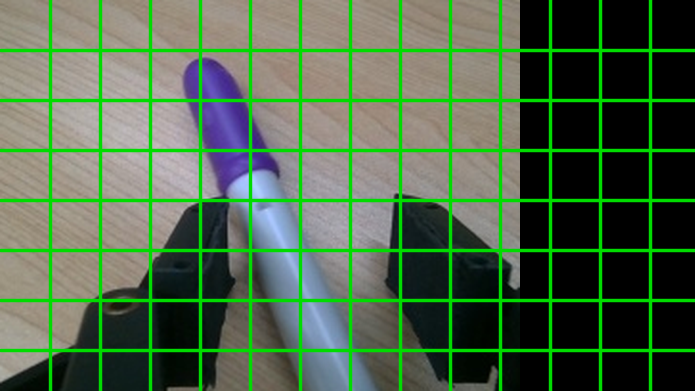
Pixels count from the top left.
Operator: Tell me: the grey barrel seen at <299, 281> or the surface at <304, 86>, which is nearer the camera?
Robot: the grey barrel seen at <299, 281>
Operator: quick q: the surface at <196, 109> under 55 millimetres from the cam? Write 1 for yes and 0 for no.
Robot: 0
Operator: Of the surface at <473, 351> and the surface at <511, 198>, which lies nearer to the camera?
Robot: the surface at <473, 351>
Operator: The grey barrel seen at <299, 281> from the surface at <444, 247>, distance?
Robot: 29 millimetres
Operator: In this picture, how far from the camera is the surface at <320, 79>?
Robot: 142 millimetres
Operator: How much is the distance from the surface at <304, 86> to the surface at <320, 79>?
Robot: 6 millimetres
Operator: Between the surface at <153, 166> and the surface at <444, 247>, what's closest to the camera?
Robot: the surface at <444, 247>
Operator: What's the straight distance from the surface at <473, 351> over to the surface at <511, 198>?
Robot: 66 millimetres
